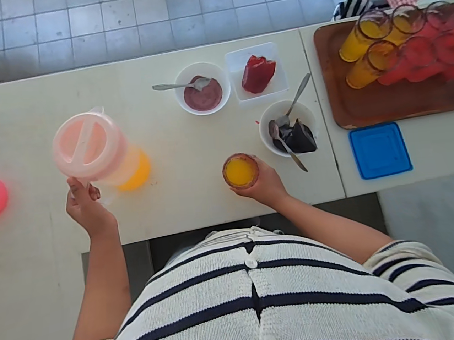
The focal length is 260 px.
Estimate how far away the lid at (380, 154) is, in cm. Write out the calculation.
Edge pixels: (354, 158), (406, 145)
Physical size across the view ≈ 14.1 cm
Apparent size = √((406 − 354)² + (158 − 145)²) = 54 px
Depth = focal length × physical size / apparent size = 260 × 14.1 / 54 = 67.9 cm
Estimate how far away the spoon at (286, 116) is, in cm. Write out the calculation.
Edge pixels: (310, 74), (276, 125)
Physical size across the view ≈ 15.7 cm
Apparent size = √((310 − 276)² + (125 − 74)²) = 61 px
Depth = focal length × physical size / apparent size = 260 × 15.7 / 61 = 66.9 cm
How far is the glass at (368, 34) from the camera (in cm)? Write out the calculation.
Edge pixels: (339, 56), (388, 14)
Physical size across the view ≈ 16.8 cm
Apparent size = √((388 − 339)² + (56 − 14)²) = 65 px
Depth = focal length × physical size / apparent size = 260 × 16.8 / 65 = 67.2 cm
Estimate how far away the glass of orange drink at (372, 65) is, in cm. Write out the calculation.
Edge pixels: (394, 44), (350, 87)
Physical size across the view ≈ 15.7 cm
Apparent size = √((394 − 350)² + (87 − 44)²) = 62 px
Depth = focal length × physical size / apparent size = 260 × 15.7 / 62 = 65.8 cm
